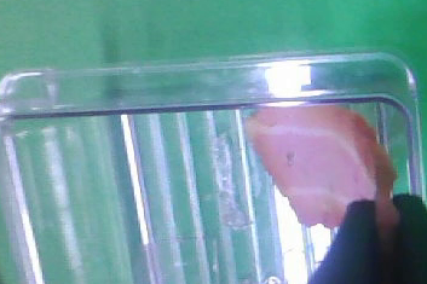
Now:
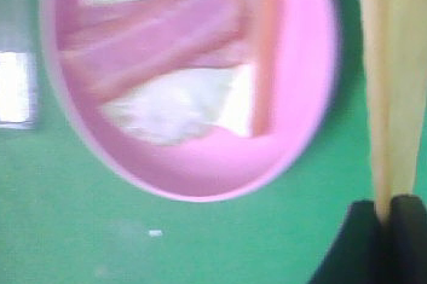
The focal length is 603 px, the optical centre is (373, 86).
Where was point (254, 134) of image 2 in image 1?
out of view
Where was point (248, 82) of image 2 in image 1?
out of view
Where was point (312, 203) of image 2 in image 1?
out of view
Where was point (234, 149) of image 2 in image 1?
out of view
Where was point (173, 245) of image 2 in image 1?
out of view
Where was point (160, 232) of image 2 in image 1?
out of view
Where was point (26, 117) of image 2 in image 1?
out of view
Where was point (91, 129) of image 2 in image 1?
out of view
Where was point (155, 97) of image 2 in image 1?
out of view
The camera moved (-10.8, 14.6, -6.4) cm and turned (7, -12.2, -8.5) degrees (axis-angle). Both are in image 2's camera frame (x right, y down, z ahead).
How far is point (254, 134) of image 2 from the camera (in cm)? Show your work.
Same point in image 1: out of view, so can't triangulate
Depth: about 36.0 cm
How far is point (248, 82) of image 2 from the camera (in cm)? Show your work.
Same point in image 1: out of view, so can't triangulate
Depth: about 35.2 cm
